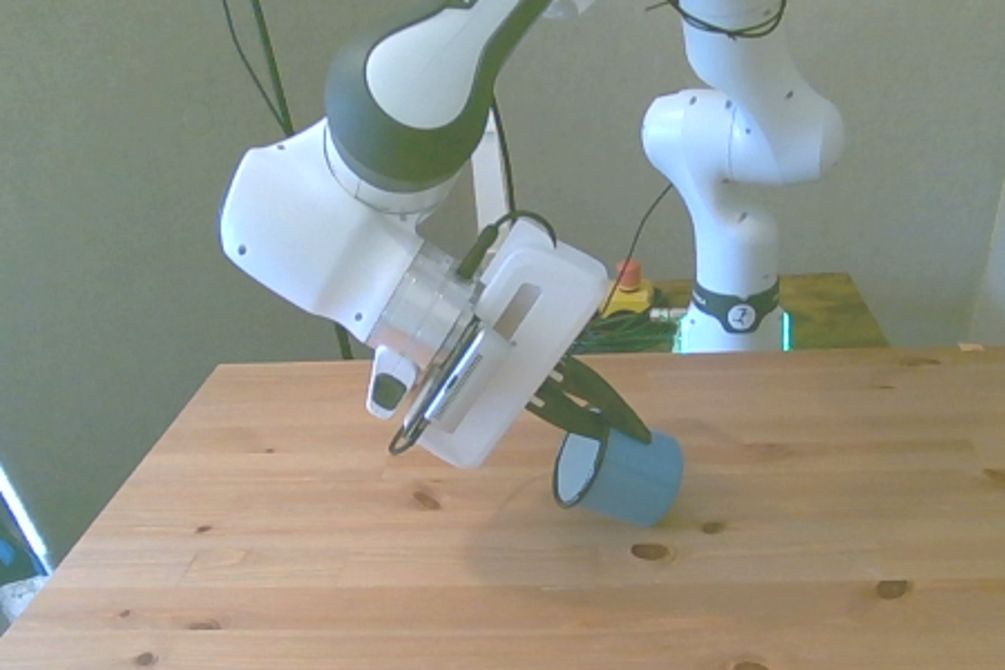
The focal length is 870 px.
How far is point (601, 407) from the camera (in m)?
0.664
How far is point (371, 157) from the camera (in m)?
0.527
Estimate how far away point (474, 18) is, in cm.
54.9
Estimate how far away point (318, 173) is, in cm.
59.7
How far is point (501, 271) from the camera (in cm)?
59.8
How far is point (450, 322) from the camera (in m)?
0.600
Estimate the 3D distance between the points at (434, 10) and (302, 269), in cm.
18.5
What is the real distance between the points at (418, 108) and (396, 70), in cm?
2.5
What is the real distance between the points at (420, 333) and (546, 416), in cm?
12.2
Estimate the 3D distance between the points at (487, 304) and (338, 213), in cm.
11.6
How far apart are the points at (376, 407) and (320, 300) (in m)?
0.095
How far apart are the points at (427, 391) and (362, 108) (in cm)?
20.8
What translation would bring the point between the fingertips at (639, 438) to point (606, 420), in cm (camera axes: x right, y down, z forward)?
-2.7, -1.4, -2.1
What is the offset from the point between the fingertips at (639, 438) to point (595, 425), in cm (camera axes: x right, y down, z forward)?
-3.5, -1.1, -1.8
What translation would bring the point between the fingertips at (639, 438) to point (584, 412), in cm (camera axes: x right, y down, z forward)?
-4.4, -2.1, -1.8
